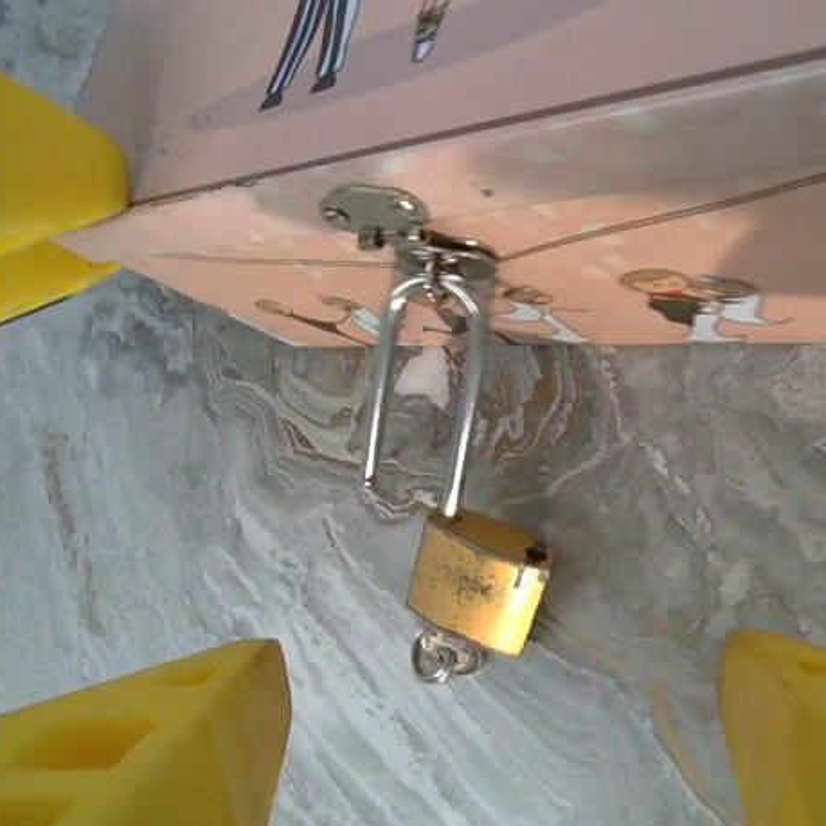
[request] Should the pink box @ x=639, y=132 be slid right or left to be centred horizontally, assuming the camera doesn't move?
[reply] left
[request] Tell me: which way should the gripper move sideways to avoid the key @ x=436, y=655, left or right?
[reply] right
[request] Is the straight-line distance from the robot's fingertips to the padlock @ x=479, y=583 more than 10 centimeters? Yes or no?
[reply] no
[request] quick depth q: does the pink box @ x=639, y=132 need to go farther from the cam or closer to the cam to get to the key @ x=436, y=655?
[reply] farther
